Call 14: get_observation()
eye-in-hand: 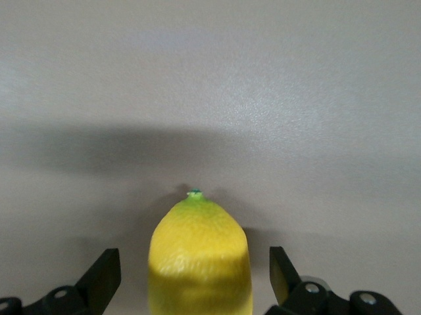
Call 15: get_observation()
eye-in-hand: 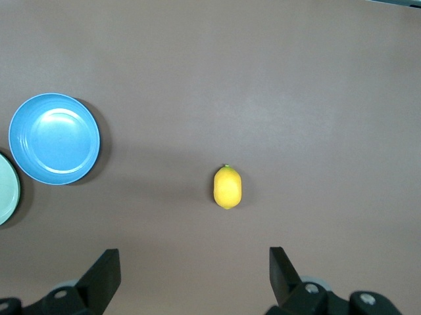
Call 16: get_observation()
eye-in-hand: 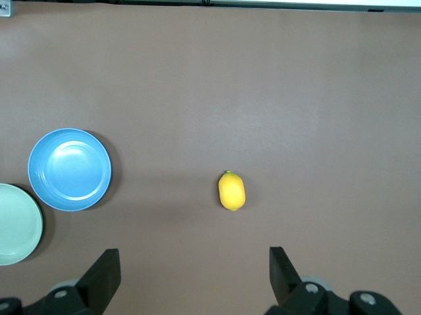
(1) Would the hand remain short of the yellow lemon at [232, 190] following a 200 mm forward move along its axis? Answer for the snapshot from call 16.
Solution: Yep.
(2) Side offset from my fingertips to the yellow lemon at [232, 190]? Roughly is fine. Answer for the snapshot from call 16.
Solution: Right 60 mm.
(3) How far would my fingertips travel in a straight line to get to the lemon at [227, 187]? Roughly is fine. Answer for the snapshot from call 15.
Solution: 350 mm.
